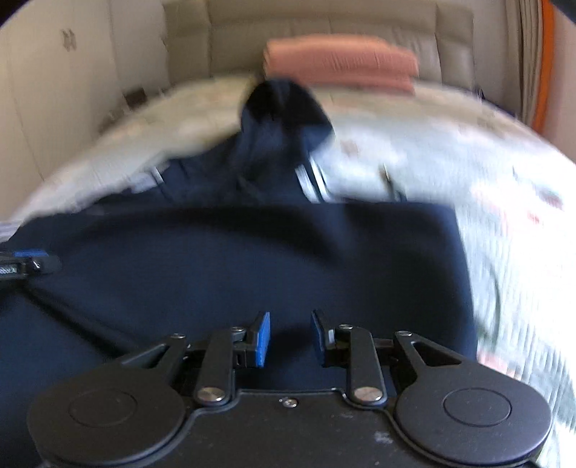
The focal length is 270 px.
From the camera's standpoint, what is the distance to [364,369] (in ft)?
0.22

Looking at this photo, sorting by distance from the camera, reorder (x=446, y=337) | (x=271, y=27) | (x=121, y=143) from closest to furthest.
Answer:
(x=446, y=337) < (x=121, y=143) < (x=271, y=27)

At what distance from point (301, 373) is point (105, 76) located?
6.960ft

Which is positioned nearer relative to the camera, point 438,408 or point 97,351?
point 438,408

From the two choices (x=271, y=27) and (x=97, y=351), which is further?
(x=271, y=27)

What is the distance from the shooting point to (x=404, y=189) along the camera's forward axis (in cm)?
29.7

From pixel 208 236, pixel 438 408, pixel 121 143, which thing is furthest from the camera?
pixel 121 143

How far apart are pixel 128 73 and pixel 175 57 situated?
56.3cm

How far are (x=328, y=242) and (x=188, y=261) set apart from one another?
0.397 ft

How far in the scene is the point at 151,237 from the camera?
0.23 meters

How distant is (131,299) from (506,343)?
29.9 centimetres

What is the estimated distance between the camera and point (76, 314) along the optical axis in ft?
0.56

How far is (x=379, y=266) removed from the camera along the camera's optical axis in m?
0.20

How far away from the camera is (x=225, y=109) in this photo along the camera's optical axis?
0.67 meters

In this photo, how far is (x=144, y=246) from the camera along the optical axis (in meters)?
0.23

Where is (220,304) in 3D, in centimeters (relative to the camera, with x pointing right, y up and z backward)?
(-5.1, -3.9, -18.7)

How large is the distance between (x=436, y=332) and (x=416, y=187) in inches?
8.26

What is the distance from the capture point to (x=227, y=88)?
1.01 metres

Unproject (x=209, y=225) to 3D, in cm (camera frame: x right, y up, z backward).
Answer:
(-7.5, 2.3, -23.8)

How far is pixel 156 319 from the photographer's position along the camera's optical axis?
177 millimetres

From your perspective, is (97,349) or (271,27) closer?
(97,349)

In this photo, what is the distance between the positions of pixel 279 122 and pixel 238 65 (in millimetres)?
1151

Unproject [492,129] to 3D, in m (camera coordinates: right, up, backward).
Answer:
(0.619, 0.374, -0.576)
